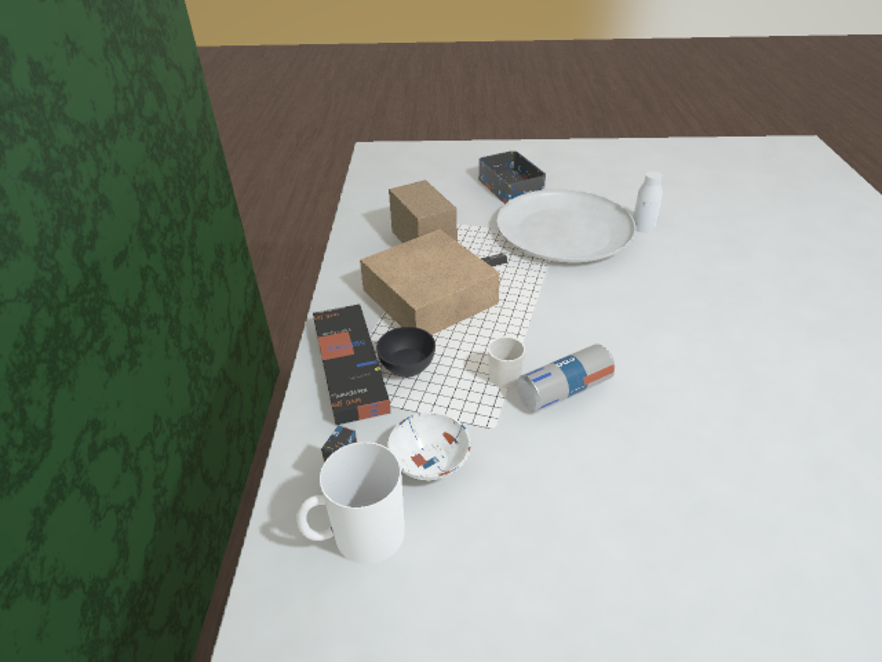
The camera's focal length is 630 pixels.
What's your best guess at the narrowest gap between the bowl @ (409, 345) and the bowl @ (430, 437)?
About 8.5 cm.
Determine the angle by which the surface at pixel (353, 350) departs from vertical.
About 90°.
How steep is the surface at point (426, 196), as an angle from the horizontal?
About 0°.
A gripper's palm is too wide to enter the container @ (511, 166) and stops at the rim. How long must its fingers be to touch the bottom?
About 4.3 cm.
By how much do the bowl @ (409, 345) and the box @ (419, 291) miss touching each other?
About 1.1 cm.
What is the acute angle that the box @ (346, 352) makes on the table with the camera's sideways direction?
About 74°.
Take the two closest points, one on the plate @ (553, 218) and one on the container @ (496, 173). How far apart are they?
About 1.1 cm.
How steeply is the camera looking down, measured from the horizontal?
About 40°.
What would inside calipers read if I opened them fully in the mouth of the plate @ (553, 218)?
About 25.4 cm.
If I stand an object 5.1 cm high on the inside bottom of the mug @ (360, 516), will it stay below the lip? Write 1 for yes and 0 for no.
1
